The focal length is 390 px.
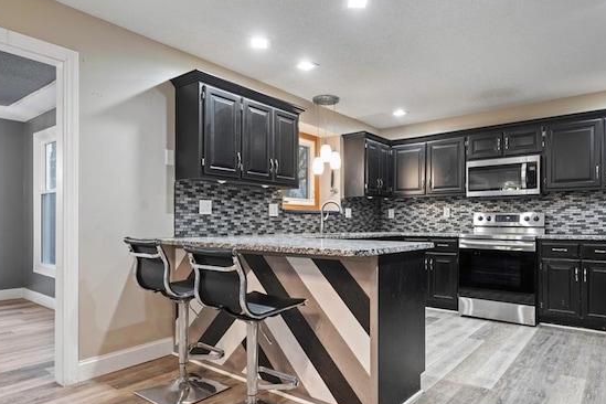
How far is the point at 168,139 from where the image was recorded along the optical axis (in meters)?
3.31

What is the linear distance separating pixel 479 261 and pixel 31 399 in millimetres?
4221

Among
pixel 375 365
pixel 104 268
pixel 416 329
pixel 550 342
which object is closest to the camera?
pixel 375 365

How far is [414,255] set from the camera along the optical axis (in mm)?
2426

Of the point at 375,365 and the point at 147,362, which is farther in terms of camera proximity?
the point at 147,362

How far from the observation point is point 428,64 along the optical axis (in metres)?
3.57

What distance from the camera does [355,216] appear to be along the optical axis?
18.1 ft

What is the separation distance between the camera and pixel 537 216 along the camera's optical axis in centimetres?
452

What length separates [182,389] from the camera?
247 cm

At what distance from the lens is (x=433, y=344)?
134 inches

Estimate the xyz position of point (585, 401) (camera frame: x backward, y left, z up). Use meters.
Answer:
(-2.27, -1.72, -1.21)

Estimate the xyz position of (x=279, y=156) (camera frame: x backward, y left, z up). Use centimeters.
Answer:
(-383, 22, 45)

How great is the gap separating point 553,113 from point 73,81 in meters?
4.92

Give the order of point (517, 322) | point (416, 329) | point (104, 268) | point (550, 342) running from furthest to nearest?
point (517, 322) > point (550, 342) > point (104, 268) > point (416, 329)

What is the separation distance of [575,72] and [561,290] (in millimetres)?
2182

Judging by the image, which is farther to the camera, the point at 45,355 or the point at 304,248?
the point at 45,355

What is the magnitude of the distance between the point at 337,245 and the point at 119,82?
2.13m

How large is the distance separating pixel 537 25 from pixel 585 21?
32cm

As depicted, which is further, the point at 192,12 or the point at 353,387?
the point at 192,12

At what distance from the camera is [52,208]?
5255 mm

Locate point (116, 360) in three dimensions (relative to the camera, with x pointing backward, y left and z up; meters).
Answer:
(-2.90, 1.36, -1.16)

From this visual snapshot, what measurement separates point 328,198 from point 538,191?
8.22 feet

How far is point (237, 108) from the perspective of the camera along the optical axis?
343 cm
